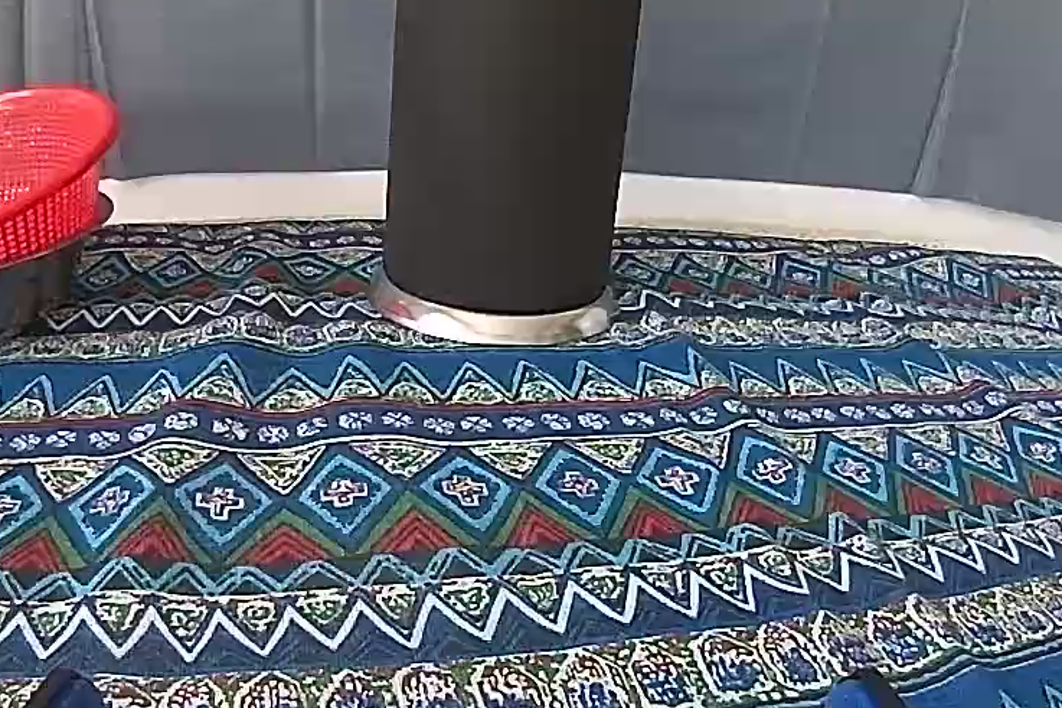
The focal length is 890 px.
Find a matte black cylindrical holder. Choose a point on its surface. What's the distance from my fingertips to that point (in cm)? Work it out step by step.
Where the fingertips would meet: pixel (458, 660), depth ≈ 13.1 cm
Matte black cylindrical holder: pixel (515, 58), depth ≈ 33.0 cm
Forward = object depth - fingertip depth = 33.0 - 13.1 = 19.9 cm
Right of the fingertips ≈ 2.2 cm
Down from the fingertips ≈ -18.1 cm
Distance = sqrt(forward^2 + right^2 + down^2) = sqrt(19.9^2 + 2.2^2 + (-18.1)^2) = 27.0 cm
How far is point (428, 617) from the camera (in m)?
0.223
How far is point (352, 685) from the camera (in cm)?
19.7
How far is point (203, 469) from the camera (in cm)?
27.3
